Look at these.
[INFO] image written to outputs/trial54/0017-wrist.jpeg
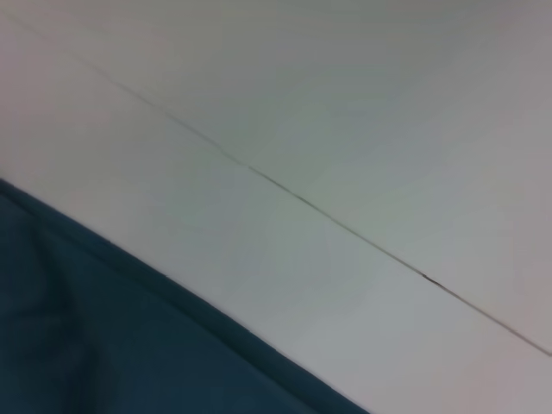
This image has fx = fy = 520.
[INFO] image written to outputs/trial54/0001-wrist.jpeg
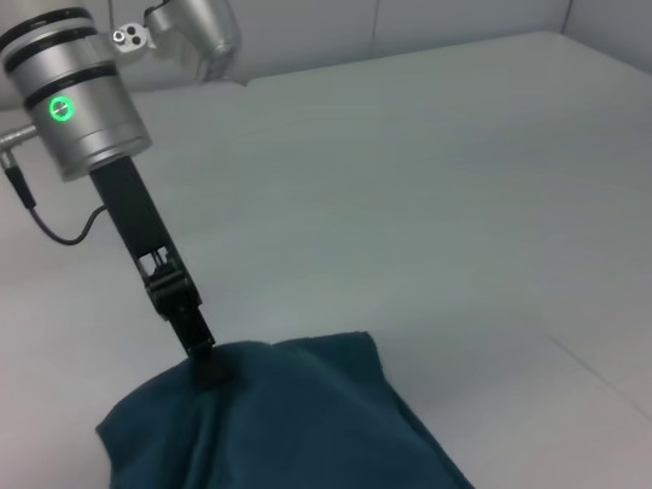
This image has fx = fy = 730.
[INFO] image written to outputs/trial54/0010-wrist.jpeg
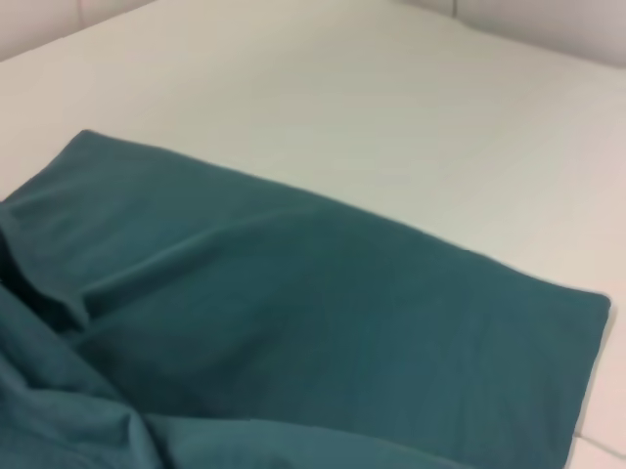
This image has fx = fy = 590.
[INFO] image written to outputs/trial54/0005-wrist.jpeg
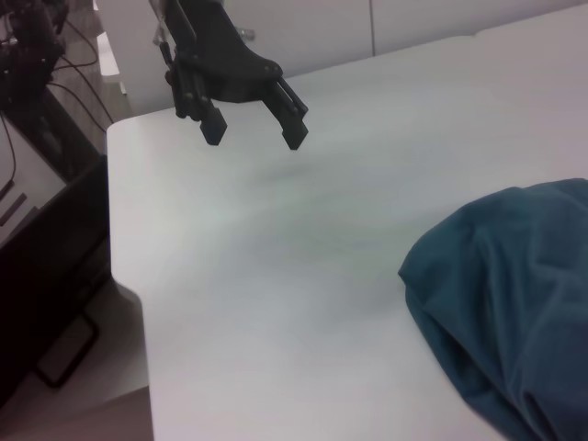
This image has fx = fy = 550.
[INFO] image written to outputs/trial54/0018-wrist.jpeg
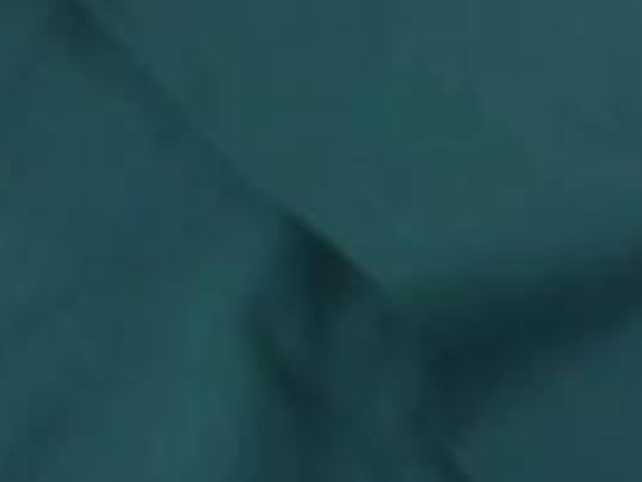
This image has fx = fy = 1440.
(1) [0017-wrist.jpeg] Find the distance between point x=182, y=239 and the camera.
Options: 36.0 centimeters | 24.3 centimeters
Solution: 36.0 centimeters
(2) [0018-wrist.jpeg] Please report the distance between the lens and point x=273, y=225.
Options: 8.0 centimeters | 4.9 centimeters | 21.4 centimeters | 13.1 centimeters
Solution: 21.4 centimeters
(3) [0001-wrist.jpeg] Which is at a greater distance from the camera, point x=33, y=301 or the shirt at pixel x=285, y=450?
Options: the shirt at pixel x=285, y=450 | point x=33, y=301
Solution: point x=33, y=301
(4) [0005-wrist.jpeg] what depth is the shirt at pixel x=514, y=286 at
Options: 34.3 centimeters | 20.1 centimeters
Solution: 34.3 centimeters
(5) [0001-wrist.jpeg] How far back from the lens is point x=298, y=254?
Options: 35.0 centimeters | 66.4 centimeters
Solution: 66.4 centimeters
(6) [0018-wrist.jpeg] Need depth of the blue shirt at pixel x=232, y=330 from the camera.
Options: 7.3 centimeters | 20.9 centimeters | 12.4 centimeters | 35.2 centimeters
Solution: 20.9 centimeters
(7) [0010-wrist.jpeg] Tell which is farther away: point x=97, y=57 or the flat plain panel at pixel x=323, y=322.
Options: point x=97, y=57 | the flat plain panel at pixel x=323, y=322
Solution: point x=97, y=57
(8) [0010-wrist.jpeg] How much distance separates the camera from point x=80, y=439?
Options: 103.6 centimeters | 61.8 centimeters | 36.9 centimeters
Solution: 36.9 centimeters
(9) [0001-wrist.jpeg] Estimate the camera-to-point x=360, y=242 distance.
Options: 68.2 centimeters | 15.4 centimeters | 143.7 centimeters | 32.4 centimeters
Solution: 68.2 centimeters
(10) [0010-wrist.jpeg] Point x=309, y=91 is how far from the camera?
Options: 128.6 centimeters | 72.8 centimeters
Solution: 72.8 centimeters
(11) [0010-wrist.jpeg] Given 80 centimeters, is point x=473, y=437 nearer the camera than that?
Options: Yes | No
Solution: Yes
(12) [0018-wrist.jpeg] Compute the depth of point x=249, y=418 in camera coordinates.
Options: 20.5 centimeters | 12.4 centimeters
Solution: 20.5 centimeters
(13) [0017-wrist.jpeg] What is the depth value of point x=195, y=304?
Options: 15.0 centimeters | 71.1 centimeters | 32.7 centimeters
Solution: 32.7 centimeters
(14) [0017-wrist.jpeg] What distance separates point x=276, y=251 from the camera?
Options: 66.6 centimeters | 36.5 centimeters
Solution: 36.5 centimeters
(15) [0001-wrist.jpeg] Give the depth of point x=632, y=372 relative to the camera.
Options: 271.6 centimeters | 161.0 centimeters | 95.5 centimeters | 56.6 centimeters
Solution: 56.6 centimeters
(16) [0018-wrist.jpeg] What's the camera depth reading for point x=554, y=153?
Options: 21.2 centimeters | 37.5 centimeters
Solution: 21.2 centimeters
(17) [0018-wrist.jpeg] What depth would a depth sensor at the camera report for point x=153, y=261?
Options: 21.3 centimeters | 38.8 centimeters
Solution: 21.3 centimeters
